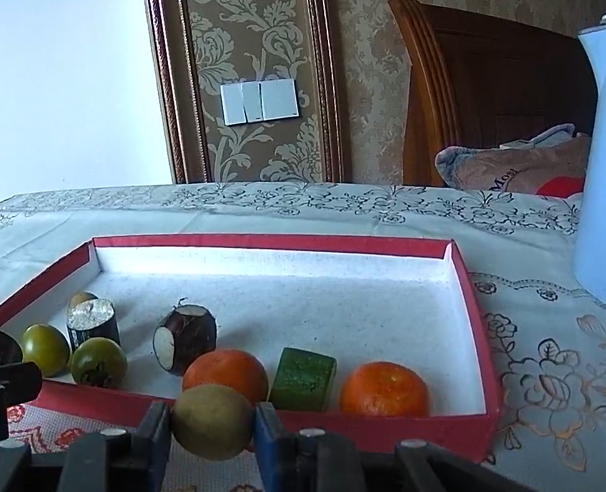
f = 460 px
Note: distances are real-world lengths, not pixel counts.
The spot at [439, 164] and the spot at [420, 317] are 0.899 metres apart.
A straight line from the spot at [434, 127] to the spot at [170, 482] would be 1.128 metres long.
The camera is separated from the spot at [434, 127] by 1.154 metres.
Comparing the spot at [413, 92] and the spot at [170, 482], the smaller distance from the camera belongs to the spot at [170, 482].
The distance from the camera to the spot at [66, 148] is 0.895 metres.
